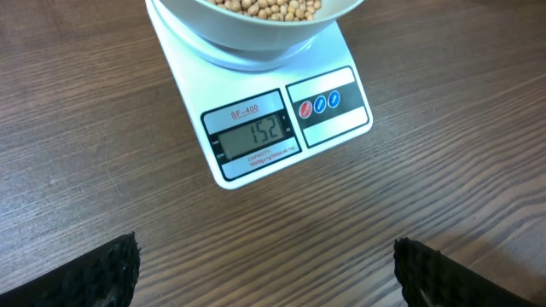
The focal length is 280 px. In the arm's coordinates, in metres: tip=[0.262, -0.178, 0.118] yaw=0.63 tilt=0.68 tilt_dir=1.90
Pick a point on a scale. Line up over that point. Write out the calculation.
Scale: pixel (277, 107)
Where the gripper would land: (233, 225)
Error right in the image ~ 0.030 m
Error up in the image ~ 0.095 m
Image right, in the arm's axes = (cos(yaw), sin(yaw)) = (cos(0.63), sin(0.63)) = (0.808, 0.589)
Image up, in the arm's axes = (-sin(yaw), cos(yaw)) = (-0.589, 0.808)
Move = error right * image right + error up * image up = 0.030 * (0.808, 0.589) + 0.095 * (-0.589, 0.808) = (-0.032, 0.094) m
Target = tip + move = (0.262, -0.178) + (-0.032, 0.094) = (0.230, -0.084) m
Length of the move = sqrt((-0.032)**2 + 0.094**2) = 0.099 m
Lined up before moving (within 0.02 m)? 0.099 >= 0.02, so no
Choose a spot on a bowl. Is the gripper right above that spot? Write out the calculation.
Bowl: pixel (241, 32)
Where the gripper would land: (233, 225)
Error right in the image ~ -0.009 m (measured parallel to the ground, though from here the point appears right of the landing spot)
Error up in the image ~ 0.110 m
Image right, in the arm's axes = (cos(yaw), sin(yaw)) = (cos(0.63), sin(0.63)) = (0.808, 0.589)
Image up, in the arm's axes = (-sin(yaw), cos(yaw)) = (-0.589, 0.808)
Move = error right * image right + error up * image up = -0.009 * (0.808, 0.589) + 0.110 * (-0.589, 0.808) = (-0.072, 0.084) m
Target = tip + move = (0.262, -0.178) + (-0.072, 0.084) = (0.190, -0.094) m
Length of the move = sqrt((-0.072)**2 + 0.084**2) = 0.111 m
Lined up (within 0.02 m)? 0.111 >= 0.02, so no
